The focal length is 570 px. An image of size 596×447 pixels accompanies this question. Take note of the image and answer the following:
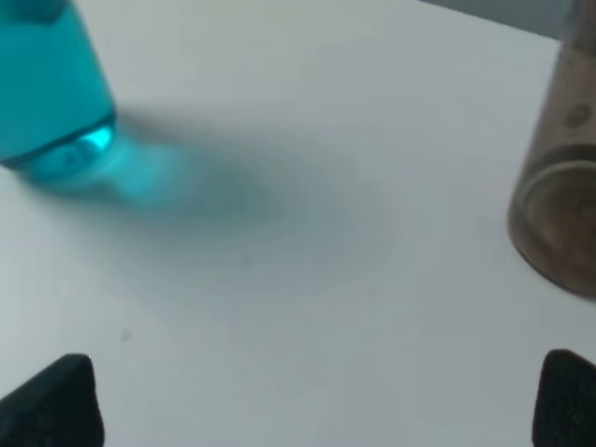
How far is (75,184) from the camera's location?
0.903 feet

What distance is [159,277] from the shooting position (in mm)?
251

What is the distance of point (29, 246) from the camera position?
0.26 meters

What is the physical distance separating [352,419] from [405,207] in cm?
9.9

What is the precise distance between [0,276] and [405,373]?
0.18 meters

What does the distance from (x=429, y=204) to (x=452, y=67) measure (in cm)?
9.1

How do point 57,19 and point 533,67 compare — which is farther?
point 533,67

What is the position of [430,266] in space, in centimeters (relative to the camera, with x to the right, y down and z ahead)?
(5.7, 1.9, 24.3)

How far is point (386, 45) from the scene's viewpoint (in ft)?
1.05

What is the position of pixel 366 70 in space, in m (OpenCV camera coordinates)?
(0.037, -0.083, 0.310)

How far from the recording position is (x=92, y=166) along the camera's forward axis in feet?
0.91

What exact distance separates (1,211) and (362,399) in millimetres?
188

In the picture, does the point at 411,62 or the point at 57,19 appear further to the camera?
the point at 411,62

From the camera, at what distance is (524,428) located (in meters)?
0.20

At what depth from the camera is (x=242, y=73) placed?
31.8 cm

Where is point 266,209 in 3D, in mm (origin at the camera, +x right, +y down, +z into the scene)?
(-15, -7, 266)

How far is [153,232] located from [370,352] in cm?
11.3

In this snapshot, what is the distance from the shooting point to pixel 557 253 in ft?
0.72

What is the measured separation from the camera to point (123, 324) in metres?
0.24

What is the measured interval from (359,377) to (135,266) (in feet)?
0.36
